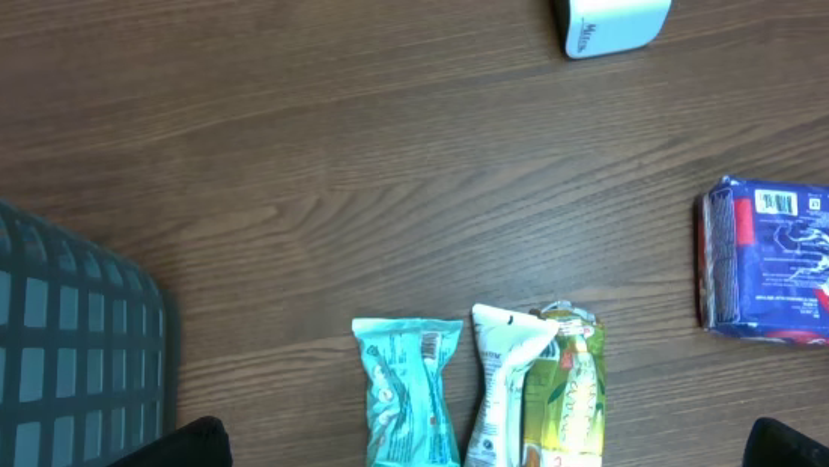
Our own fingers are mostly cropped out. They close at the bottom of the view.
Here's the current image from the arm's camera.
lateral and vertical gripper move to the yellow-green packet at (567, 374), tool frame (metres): right by 0.068; down by 0.156
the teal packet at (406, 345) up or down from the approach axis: down
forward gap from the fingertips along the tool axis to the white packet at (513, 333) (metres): 0.238
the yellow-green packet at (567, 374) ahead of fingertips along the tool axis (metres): 0.223
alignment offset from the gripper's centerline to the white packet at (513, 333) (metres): right by 0.027; down by 0.130
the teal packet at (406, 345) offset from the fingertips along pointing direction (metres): 0.245
